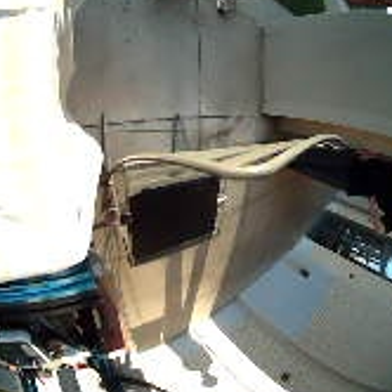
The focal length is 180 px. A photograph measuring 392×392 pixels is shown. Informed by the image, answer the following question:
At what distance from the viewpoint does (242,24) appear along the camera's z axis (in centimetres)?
88.3

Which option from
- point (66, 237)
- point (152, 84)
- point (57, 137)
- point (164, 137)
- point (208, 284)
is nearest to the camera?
point (57, 137)

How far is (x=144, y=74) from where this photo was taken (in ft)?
2.30

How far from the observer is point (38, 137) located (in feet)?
0.29

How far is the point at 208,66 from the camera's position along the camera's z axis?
89.1 centimetres

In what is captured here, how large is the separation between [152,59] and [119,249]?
3.729 feet

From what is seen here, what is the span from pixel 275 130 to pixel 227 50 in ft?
2.98

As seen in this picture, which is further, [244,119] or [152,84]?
[244,119]

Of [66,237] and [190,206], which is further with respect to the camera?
[190,206]

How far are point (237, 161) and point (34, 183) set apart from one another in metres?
0.16

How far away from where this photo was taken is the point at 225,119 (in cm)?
114.2

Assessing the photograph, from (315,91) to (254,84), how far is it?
0.47 m

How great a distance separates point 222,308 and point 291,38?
11.373ft

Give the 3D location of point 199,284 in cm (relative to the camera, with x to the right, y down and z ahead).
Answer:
(5.2, 94.9, 185.8)

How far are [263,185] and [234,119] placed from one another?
843 mm

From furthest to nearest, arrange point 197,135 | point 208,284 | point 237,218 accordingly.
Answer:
point 208,284 > point 237,218 > point 197,135

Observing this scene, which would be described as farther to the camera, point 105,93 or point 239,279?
point 239,279

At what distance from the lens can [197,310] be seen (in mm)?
2174

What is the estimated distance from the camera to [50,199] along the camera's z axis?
0.359 ft

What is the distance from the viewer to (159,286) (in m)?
1.50

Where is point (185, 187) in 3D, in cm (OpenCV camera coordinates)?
(-3.4, -2.5, 57.3)

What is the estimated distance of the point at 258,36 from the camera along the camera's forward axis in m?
1.01

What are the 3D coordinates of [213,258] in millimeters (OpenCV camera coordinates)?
(180, 625, 1779)
